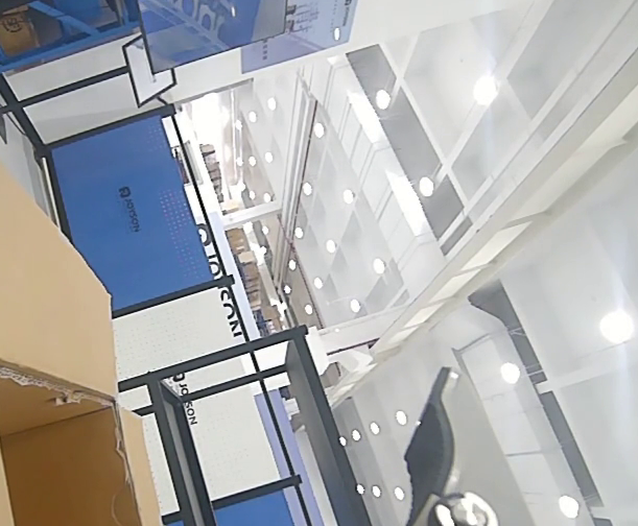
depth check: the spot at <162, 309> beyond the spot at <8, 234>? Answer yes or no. Yes.
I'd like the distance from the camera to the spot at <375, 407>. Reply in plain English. The depth of the spot at <375, 407> is 5.95 metres.
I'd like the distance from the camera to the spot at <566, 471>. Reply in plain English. The range from the camera to the spot at <566, 471> is 4.94 metres.
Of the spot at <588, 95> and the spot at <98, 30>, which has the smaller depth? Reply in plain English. Comparing the spot at <588, 95> with the spot at <98, 30>, the nearer to the camera is the spot at <98, 30>.
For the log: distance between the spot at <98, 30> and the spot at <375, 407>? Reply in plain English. distance from the spot at <98, 30> to the spot at <375, 407> is roughly 4.71 metres
